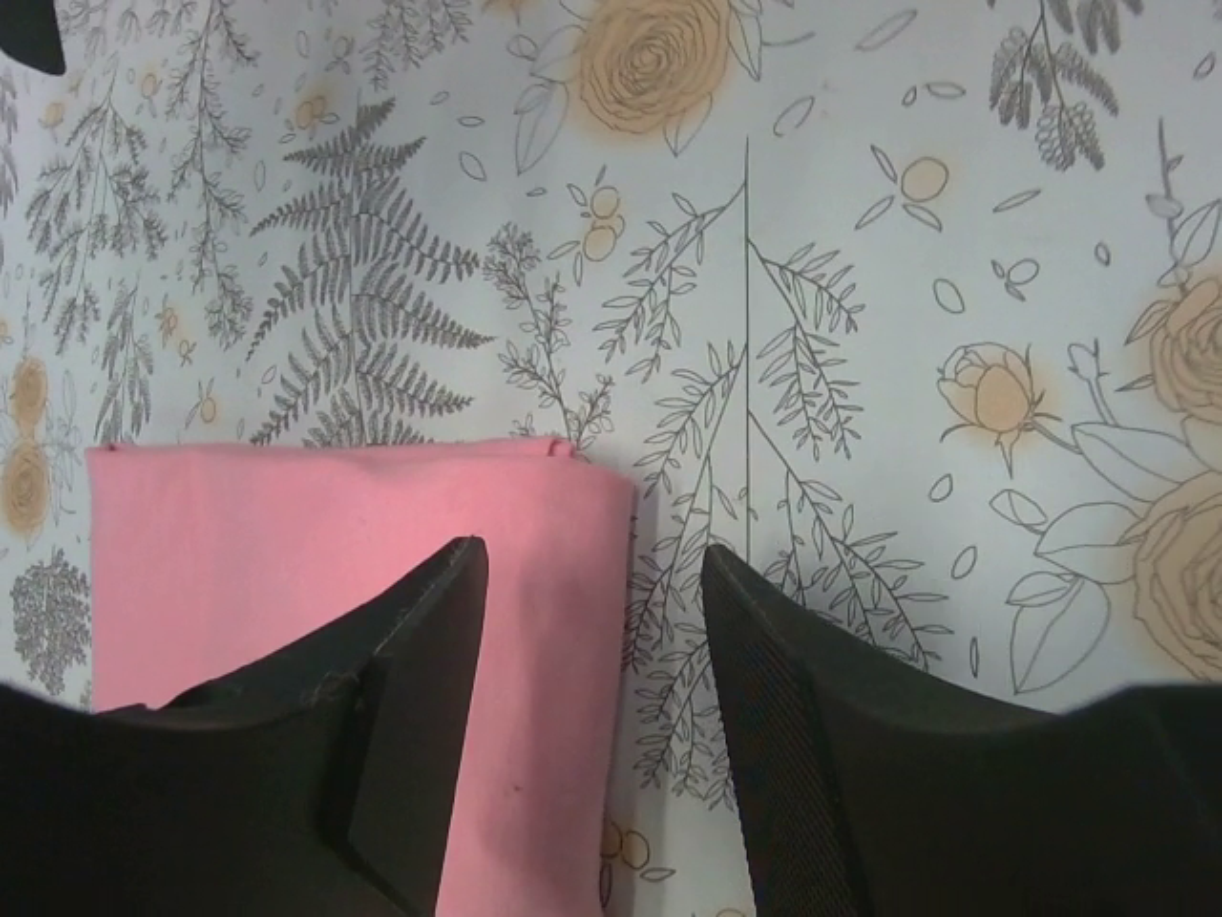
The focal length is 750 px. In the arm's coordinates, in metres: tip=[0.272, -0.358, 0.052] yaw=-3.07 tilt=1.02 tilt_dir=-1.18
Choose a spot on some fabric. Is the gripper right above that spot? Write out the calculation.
Fabric: at (231, 549)
Going straight down, the gripper lands at: (659, 549)
Gap right in the image ~ -0.132 m
Gap up in the image ~ -0.003 m
Image right, in the arm's axes = (cos(yaw), sin(yaw)) = (cos(-3.07), sin(-3.07)) = (-0.997, -0.072)
Image up, in the arm's axes = (-sin(yaw), cos(yaw)) = (0.072, -0.997)
Move = gap right * image right + gap up * image up = -0.132 * (-0.997, -0.072) + (-0.003) * (0.072, -0.997) = (0.131, 0.012) m
New position = tip + move = (0.272, -0.358) + (0.131, 0.012) = (0.403, -0.346) m
Length of the move = sqrt(0.131**2 + 0.012**2) = 0.132 m
Lined up (within 0.02 m)? 0.132 >= 0.02, so no
